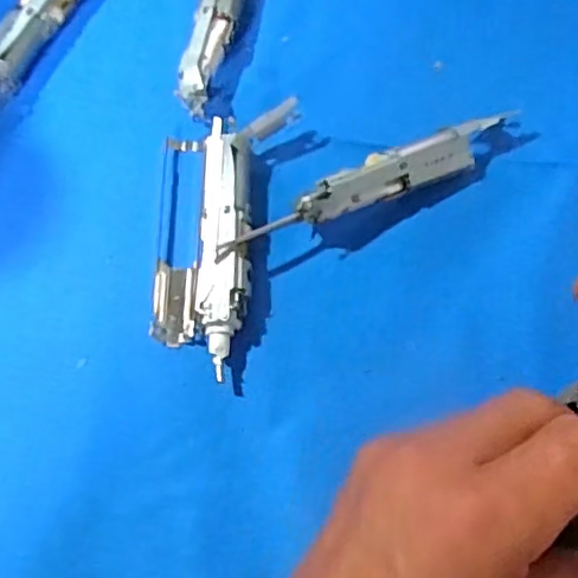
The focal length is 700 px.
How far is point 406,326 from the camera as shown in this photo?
0.292m

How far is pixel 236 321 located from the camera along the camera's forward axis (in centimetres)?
28.5

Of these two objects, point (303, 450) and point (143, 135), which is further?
point (143, 135)

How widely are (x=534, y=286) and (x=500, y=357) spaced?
34 mm

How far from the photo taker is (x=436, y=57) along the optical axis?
0.329 m

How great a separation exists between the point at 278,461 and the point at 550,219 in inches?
6.04

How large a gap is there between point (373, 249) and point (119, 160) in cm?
12.1

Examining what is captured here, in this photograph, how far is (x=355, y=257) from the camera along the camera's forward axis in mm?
297

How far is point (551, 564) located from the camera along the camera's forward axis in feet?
0.663

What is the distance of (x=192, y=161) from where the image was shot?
0.314 m

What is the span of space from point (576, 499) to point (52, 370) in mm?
201

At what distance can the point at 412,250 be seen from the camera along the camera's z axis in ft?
0.979

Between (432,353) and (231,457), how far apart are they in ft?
0.301

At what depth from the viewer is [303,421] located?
0.921ft

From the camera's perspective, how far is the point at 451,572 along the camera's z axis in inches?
6.95

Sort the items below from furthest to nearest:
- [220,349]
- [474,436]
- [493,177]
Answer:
[493,177], [220,349], [474,436]

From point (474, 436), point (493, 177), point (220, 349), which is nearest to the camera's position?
point (474, 436)

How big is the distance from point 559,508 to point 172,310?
0.167 m

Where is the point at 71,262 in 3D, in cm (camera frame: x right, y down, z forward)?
(-9.2, -1.1, 30.0)

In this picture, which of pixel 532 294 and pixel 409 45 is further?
pixel 409 45

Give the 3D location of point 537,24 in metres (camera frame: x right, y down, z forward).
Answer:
(0.122, -0.131, 0.333)

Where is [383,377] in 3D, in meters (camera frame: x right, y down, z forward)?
(0.039, 0.036, 0.287)

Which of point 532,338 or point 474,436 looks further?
point 532,338
